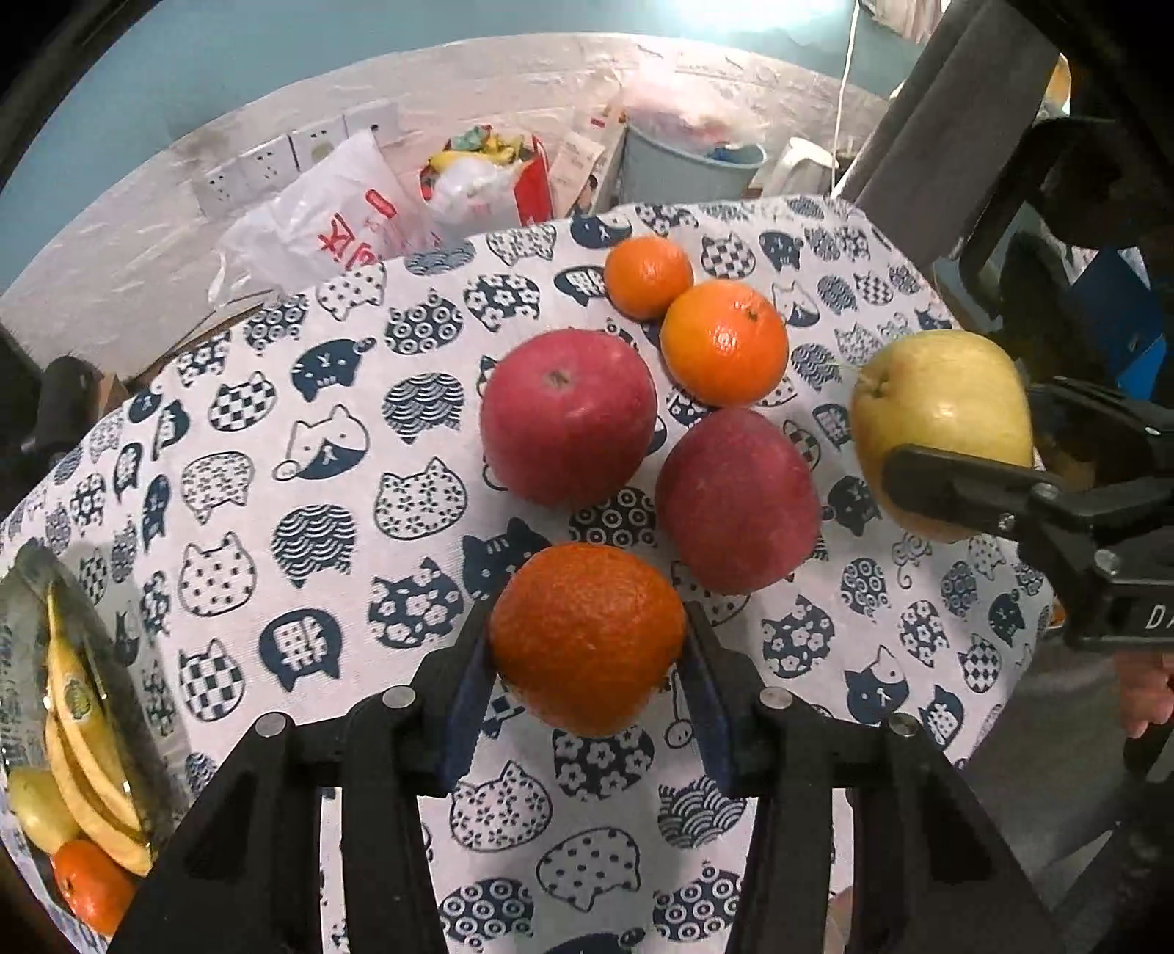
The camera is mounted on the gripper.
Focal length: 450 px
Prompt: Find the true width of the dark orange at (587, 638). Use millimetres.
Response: Probably around 42mm.

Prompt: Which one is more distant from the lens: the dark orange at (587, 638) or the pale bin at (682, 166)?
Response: Farther: the pale bin

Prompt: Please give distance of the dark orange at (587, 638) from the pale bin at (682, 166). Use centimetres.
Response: Close to 68.0cm.

